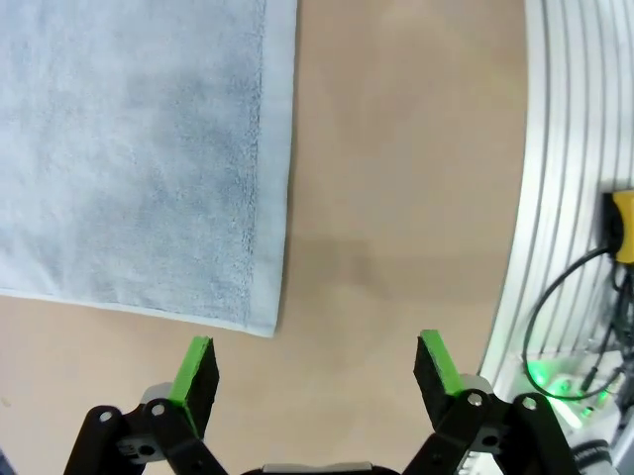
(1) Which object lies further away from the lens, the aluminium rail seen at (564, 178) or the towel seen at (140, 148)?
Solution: The aluminium rail
